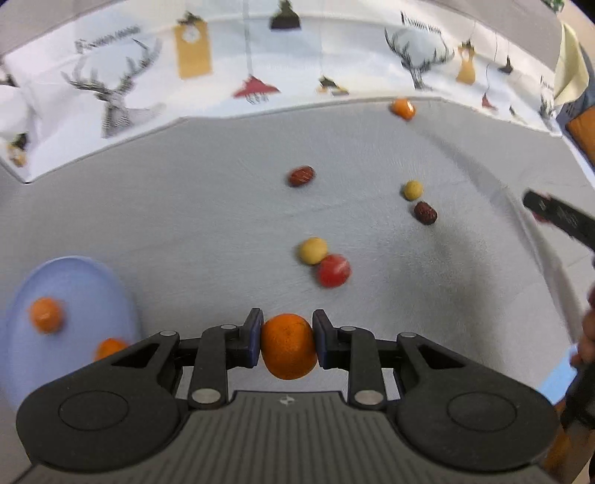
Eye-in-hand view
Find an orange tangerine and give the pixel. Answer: (x=289, y=346)
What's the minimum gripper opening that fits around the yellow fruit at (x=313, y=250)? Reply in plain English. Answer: Maybe 2.8 cm.
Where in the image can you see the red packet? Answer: I don't see a red packet.
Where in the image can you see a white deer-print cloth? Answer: (x=231, y=63)
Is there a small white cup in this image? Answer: Nope.
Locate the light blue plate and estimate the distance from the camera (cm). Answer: (x=71, y=320), 21.2 cm
